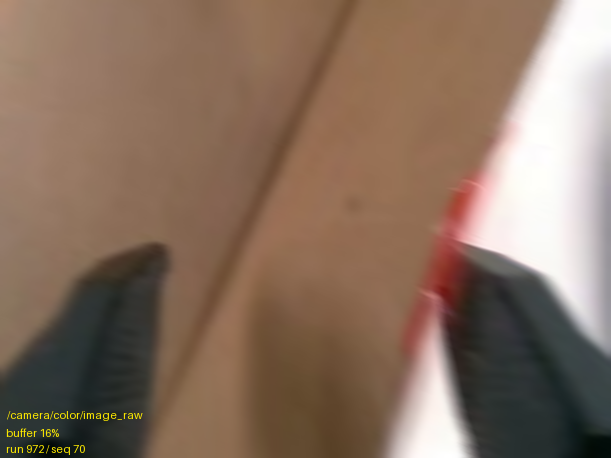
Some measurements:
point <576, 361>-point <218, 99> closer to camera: point <576, 361>
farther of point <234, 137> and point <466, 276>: point <234, 137>
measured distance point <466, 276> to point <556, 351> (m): 0.018
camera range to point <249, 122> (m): 0.167
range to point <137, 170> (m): 0.159
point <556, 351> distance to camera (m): 0.069
